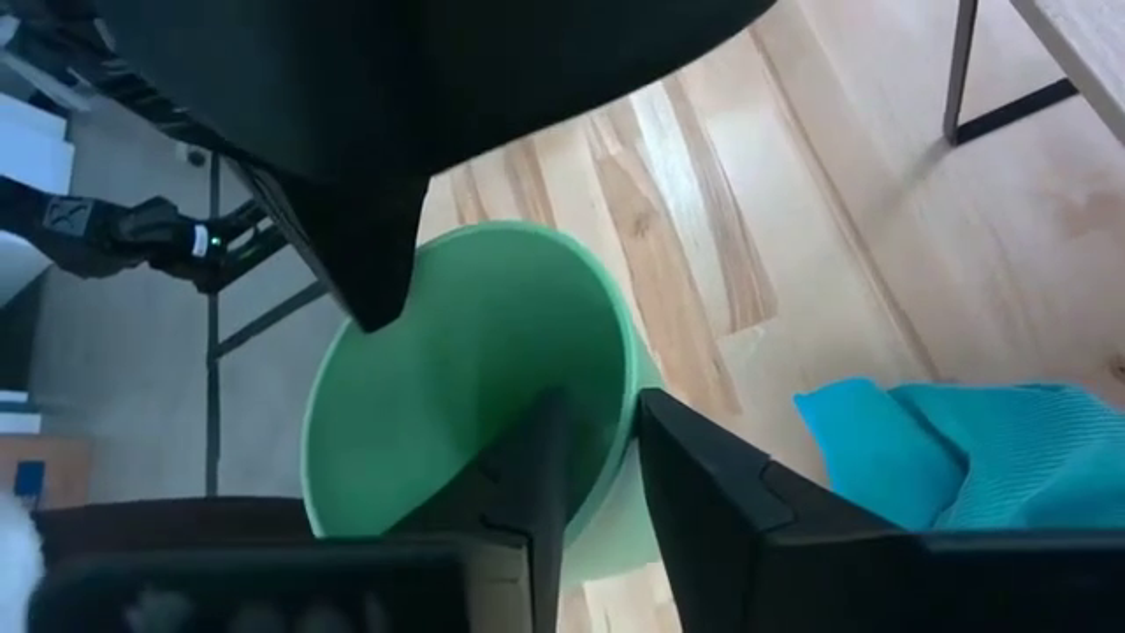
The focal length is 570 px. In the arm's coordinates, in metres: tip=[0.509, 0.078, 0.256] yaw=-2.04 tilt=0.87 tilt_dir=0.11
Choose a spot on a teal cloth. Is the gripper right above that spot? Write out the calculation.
Teal cloth: pixel (958, 458)
Going straight down, the gripper lands at: (832, 475)
Gap right in the image ≈ 0.059 m
Gap up in the image ≈ 0.004 m
Image right, in the arm's axes = (cos(yaw), sin(yaw)) = (cos(-2.04), sin(-2.04)) = (-0.452, -0.892)
Image up, in the arm's axes = (-sin(yaw), cos(yaw)) = (0.892, -0.452)
Move = gap right × image right + gap up × image up = 0.059 × (-0.452, -0.892) + 0.004 × (0.892, -0.452) = (-0.023, -0.054) m
Target = tip + move = (0.509, 0.078) + (-0.023, -0.054) = (0.486, 0.024) m
Length of the move = √((-0.023)² + (-0.054)²) = 0.059 m
Lined up (within 0.02 m)? 0.059 ≥ 0.02, so no
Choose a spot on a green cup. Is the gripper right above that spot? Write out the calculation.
Green cup: pixel (514, 326)
Going straight down, the gripper lands at: (832, 475)
Gap right in the image ≈ -0.046 m
Gap up in the image ≈ 0.033 m
Image right, in the arm's axes = (cos(yaw), sin(yaw)) = (cos(-2.04), sin(-2.04)) = (-0.452, -0.892)
Image up, in the arm's axes = (-sin(yaw), cos(yaw)) = (0.892, -0.452)
Move = gap right × image right + gap up × image up = -0.046 × (-0.452, -0.892) + 0.033 × (0.892, -0.452) = (0.050, 0.026) m
Target = tip + move = (0.509, 0.078) + (0.050, 0.026) = (0.559, 0.104) m
Length of the move = √(0.050² + 0.026²) = 0.056 m
Lined up (within 0.02 m)? 0.056 ≥ 0.02, so no
